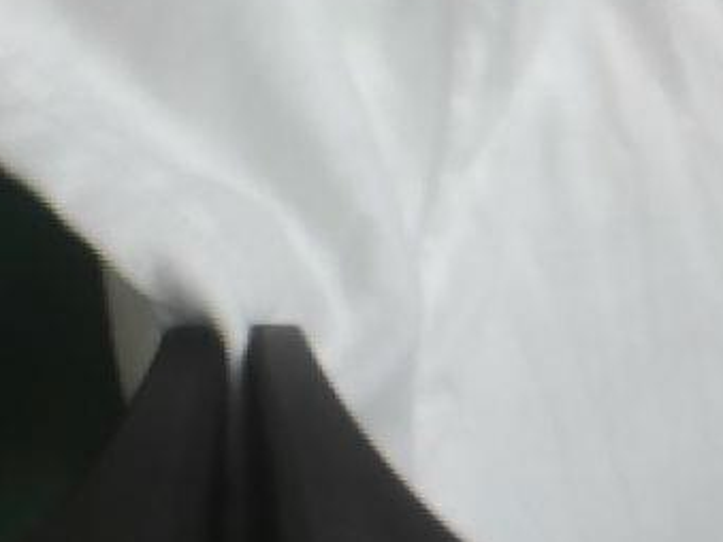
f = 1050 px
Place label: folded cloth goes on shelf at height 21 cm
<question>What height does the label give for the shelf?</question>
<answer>The label gives a shelf height of 21 cm.</answer>
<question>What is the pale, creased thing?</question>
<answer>It is a piece of white cloth.</answer>
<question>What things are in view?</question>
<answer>White fabric, dark gripper fingers, dark green surface</answer>
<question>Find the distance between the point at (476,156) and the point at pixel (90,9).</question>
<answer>8.4 cm</answer>
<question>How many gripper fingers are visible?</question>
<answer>Two</answer>
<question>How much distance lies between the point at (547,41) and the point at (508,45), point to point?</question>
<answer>1.1 cm</answer>
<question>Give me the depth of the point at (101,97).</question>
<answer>17.2 cm</answer>
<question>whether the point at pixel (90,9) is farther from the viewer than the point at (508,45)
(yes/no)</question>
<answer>no</answer>
